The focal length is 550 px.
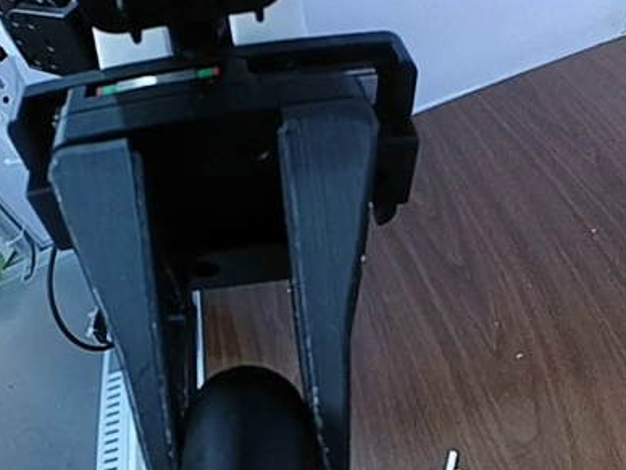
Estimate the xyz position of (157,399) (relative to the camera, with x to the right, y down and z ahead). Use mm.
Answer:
(-27, 29, 92)

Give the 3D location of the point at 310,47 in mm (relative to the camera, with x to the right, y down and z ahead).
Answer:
(0, -45, 128)

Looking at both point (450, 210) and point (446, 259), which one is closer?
point (446, 259)

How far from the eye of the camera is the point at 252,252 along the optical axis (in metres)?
0.150

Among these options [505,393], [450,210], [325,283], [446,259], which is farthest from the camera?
[450,210]

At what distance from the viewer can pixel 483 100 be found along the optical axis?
66.6 cm

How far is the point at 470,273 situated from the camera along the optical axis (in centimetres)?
50.7

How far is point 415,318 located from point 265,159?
1.300 ft

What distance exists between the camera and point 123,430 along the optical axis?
0.512 metres

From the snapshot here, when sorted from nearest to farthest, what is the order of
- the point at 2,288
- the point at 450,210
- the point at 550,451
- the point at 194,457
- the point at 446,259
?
1. the point at 194,457
2. the point at 550,451
3. the point at 446,259
4. the point at 450,210
5. the point at 2,288

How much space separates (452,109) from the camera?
67.5 centimetres

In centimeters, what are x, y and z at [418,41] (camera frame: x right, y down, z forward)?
(14.1, -25.0, 67.5)

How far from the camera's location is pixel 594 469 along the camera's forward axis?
351 mm

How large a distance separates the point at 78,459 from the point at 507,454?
420 millimetres

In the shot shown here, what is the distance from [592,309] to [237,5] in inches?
17.48

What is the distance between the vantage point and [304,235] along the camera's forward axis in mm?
105

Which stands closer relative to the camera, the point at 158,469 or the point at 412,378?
the point at 158,469

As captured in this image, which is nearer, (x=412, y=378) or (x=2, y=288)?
(x=412, y=378)

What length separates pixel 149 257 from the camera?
0.100 m

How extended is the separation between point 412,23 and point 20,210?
0.620 meters

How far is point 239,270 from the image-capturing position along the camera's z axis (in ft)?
0.508

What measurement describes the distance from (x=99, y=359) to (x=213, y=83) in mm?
554

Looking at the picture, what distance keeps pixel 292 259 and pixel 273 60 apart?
53mm
